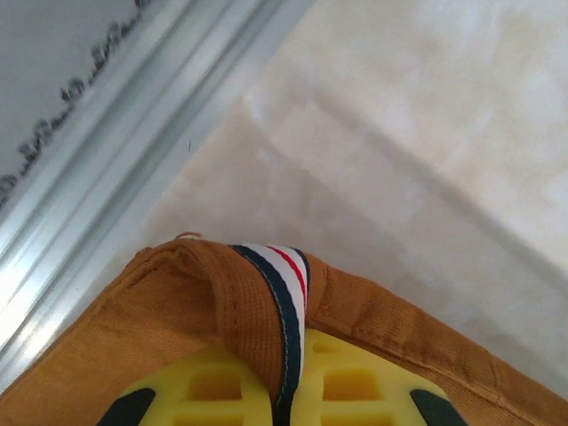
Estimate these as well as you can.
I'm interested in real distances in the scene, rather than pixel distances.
Please give distance of the point at x=549, y=302 from the point at x=168, y=159.
The 3D distance between the point at x=549, y=302 and the point at x=168, y=159 comes to 6.8 inches.

please estimate depth for the point at x=168, y=159
The z-distance from the camera to the point at x=168, y=159 is 6.3 inches.

Tell me how far into the scene the point at x=565, y=121 sits, measured from the camera.
From the viewpoint of this photo, the point at x=565, y=121 is 6.1 inches away.

Q: distance between the point at x=565, y=121 and the point at x=416, y=52?
Measured in 3D, the distance from the point at x=565, y=121 to the point at x=416, y=52 is 2.7 inches.

how far away is the point at x=401, y=281 from the camera in this shot
Relative to the camera, the point at x=401, y=281 sits at a depth of 6.2 inches.

Tell me how far into the scene the point at x=549, y=302 sits, measured from the camera.
The point at x=549, y=302 has a depth from the camera of 6.3 inches.

What's the z-distance of the point at x=143, y=100 from the camera?
Relative to the camera, the point at x=143, y=100 sits at a depth of 6.4 inches.

